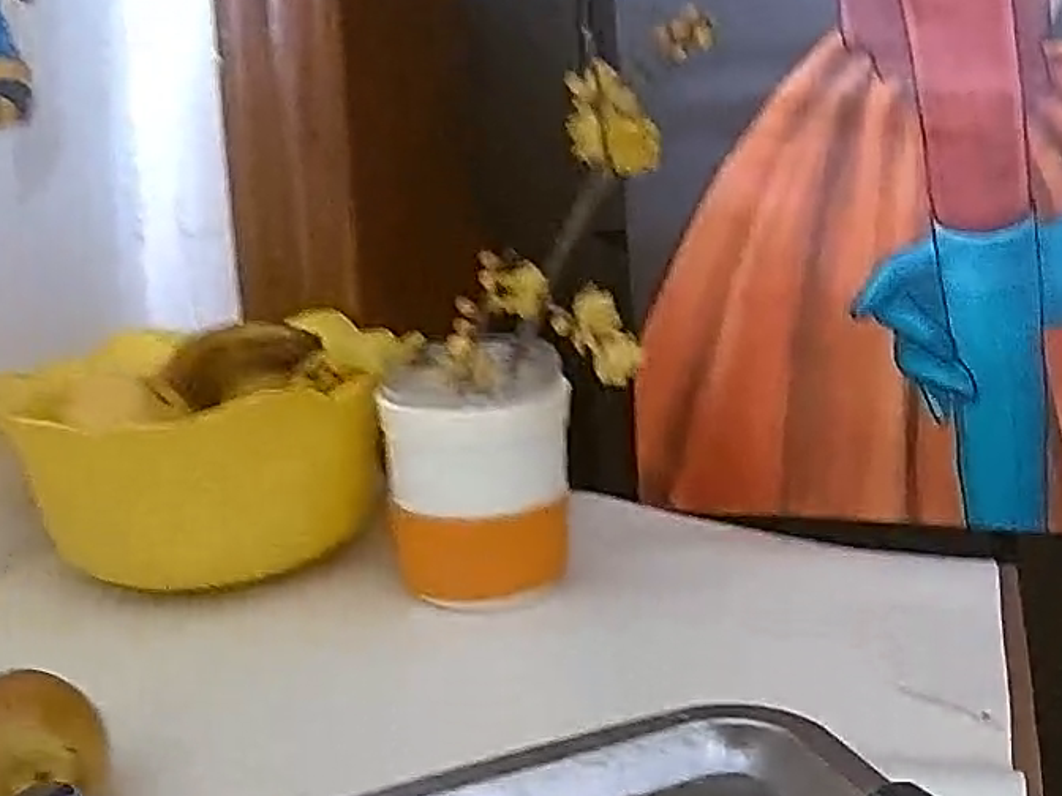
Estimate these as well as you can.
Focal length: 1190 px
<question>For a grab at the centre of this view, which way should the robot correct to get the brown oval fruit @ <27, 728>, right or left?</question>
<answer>left</answer>
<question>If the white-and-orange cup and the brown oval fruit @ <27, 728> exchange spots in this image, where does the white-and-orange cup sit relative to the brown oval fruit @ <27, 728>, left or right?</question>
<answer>left</answer>
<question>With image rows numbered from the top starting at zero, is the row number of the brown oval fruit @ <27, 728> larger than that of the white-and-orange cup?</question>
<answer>yes</answer>
